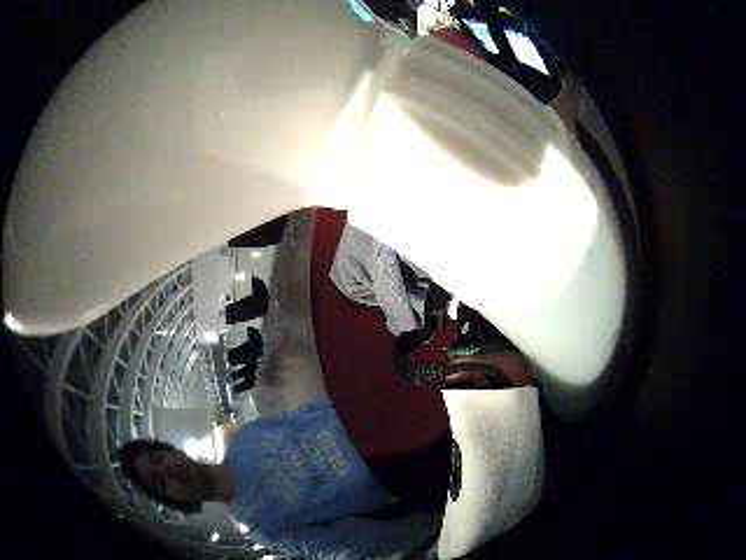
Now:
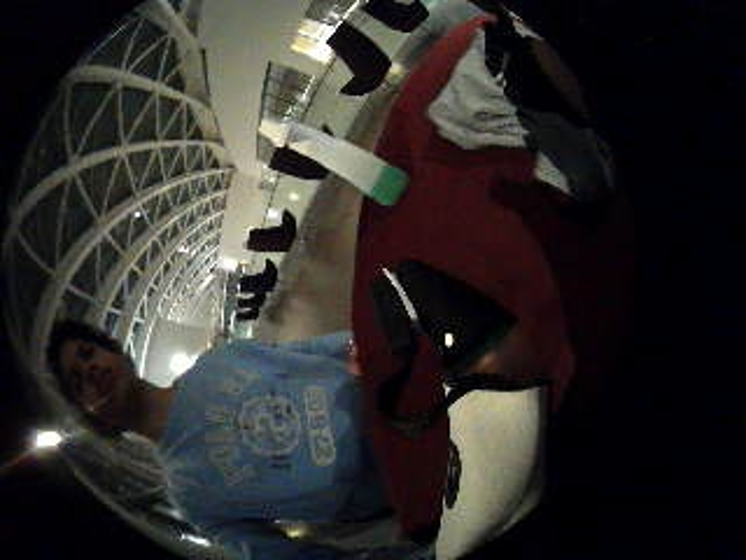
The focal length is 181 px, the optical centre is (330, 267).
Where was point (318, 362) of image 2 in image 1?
[321, 415]
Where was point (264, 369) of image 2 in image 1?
[287, 430]
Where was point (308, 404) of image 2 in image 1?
[323, 442]
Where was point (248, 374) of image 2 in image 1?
[277, 436]
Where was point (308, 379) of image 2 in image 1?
[318, 427]
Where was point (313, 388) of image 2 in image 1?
[322, 432]
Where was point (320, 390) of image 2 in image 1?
[327, 432]
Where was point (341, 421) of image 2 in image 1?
[346, 446]
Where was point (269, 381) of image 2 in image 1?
[293, 436]
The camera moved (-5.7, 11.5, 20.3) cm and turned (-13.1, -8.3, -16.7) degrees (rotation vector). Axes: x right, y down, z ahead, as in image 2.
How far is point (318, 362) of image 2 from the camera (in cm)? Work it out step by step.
Same point in image 1: (321, 415)
Lens distortion: too large to triangulate
Estimated depth ≈ 37.5 cm
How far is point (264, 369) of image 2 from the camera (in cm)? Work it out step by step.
Same point in image 1: (287, 430)
Lens distortion: too large to triangulate
Estimated depth ≈ 35.7 cm
